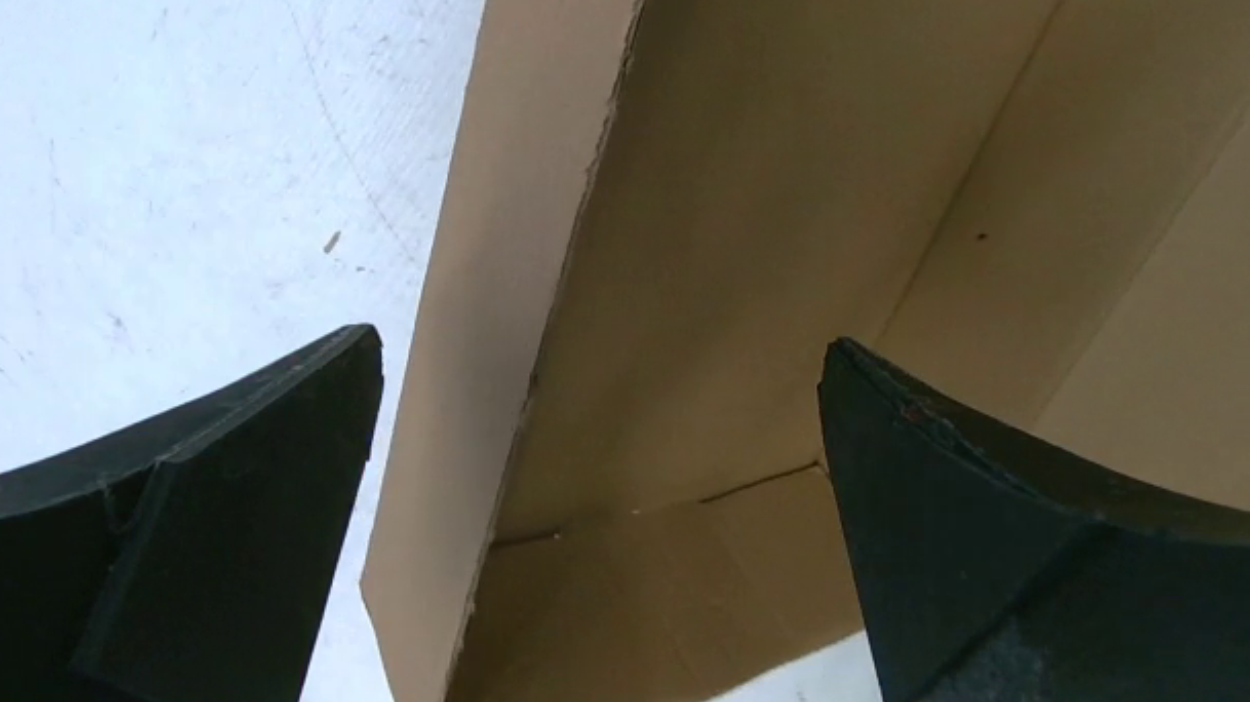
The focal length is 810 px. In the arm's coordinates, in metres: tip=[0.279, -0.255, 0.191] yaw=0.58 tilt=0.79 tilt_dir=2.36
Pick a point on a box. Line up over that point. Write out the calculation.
Box: at (889, 54)
Going straight down, the gripper lands at: (706, 254)
Offset right in the picture ≈ 0.057 m
Offset up in the picture ≈ 0.063 m
Picture right, in the arm's axes = (cos(yaw), sin(yaw)) = (cos(0.58), sin(0.58)) = (0.836, 0.548)
Picture up, in the arm's axes = (-sin(yaw), cos(yaw)) = (-0.548, 0.836)
Move = offset right * picture right + offset up * picture up = 0.057 * (0.836, 0.548) + 0.063 * (-0.548, 0.836) = (0.013, 0.084) m
Target = tip + move = (0.279, -0.255) + (0.013, 0.084) = (0.292, -0.171) m
Distance to move = sqrt(0.013^2 + 0.084^2) = 0.085 m
Lined up before moving (within 0.02 m)? 0.085 >= 0.02, so no
